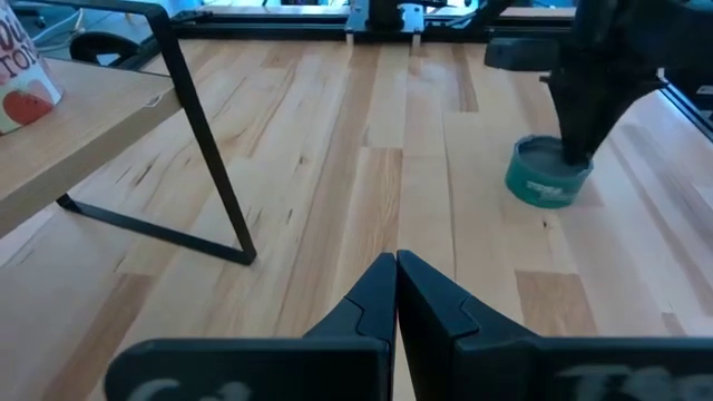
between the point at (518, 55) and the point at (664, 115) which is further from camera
the point at (664, 115)
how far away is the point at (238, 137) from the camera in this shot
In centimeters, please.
39.9 centimetres
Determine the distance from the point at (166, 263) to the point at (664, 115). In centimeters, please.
53.7 centimetres
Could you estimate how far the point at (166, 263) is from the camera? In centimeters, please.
27.9 centimetres
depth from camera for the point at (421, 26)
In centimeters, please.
56.5 centimetres
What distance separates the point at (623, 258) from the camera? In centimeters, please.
27.0 centimetres
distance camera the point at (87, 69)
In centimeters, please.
18.8 centimetres
